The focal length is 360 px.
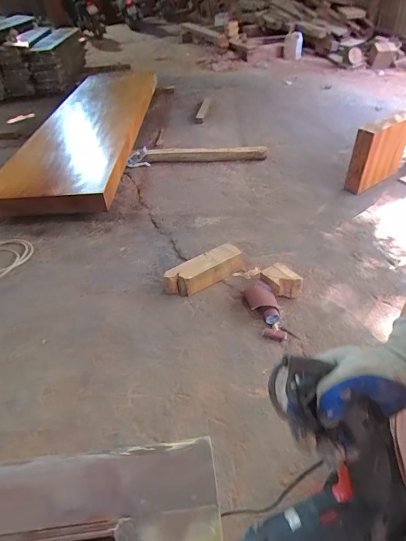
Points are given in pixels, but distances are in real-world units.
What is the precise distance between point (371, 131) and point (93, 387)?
212.3cm

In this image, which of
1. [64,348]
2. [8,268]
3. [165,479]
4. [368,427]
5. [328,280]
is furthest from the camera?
[8,268]

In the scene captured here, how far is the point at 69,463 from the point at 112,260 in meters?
1.697

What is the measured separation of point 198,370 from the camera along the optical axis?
149.3 cm

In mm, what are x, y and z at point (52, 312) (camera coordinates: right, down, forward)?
(-767, 217, 1811)

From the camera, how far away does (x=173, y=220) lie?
7.961 feet

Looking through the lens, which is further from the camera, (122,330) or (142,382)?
(122,330)

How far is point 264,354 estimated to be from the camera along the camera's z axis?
1.531m

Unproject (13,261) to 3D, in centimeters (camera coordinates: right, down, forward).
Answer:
(-116.5, -5.7, 217.9)

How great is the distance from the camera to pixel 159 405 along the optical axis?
1.376 m

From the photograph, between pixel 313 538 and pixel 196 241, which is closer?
pixel 313 538

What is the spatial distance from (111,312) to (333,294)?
1125mm

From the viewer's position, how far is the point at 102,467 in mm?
498

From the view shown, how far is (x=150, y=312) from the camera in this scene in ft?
5.826

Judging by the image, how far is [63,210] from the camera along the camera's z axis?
8.045ft

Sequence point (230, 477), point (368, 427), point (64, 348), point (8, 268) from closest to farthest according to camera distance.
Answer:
1. point (368, 427)
2. point (230, 477)
3. point (64, 348)
4. point (8, 268)

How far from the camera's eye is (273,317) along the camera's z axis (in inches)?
65.05

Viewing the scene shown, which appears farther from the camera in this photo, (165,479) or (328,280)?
(328,280)

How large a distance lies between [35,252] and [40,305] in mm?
536

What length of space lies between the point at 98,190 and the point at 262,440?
75.57 inches

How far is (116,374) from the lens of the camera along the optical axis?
1479 mm

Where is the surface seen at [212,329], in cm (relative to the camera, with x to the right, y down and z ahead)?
(4.6, 27.6, 165.3)

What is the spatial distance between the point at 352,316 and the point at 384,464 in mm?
1429
